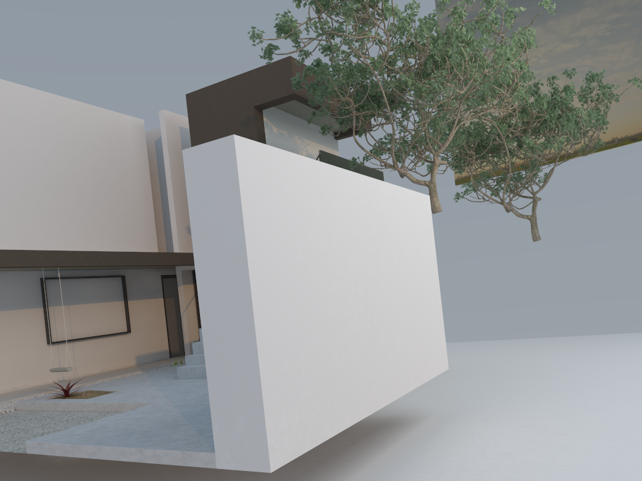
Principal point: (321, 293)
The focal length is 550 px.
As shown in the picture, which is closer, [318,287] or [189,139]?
[318,287]

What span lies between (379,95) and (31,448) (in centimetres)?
776

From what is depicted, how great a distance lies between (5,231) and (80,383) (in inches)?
123

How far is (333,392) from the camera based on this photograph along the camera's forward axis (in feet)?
15.4

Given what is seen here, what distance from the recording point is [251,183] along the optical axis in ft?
13.0

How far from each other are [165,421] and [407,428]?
124 inches

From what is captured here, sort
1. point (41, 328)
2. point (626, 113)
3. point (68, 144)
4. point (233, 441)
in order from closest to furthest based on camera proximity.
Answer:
1. point (233, 441)
2. point (41, 328)
3. point (68, 144)
4. point (626, 113)

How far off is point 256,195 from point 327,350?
1463 mm

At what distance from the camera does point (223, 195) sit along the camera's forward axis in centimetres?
390

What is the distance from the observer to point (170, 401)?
6634 mm

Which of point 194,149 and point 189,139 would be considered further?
point 189,139

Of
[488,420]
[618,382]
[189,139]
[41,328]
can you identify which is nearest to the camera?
[488,420]

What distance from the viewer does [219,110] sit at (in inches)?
458

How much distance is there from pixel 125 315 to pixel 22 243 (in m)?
2.69

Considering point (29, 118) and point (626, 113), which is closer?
point (29, 118)

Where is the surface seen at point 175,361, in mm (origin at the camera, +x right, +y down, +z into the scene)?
(-3024, 1437, 11532)

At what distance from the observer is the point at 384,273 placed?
5.89 meters

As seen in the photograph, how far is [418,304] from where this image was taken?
6.70m

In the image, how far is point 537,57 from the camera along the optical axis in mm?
19362

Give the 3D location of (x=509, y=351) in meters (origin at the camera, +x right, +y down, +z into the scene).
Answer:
(4.46, 1.39, 13.09)

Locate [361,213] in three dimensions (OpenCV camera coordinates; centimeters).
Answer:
(40, -80, 553)

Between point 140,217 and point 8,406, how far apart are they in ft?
19.2

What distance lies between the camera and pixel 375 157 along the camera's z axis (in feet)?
30.7
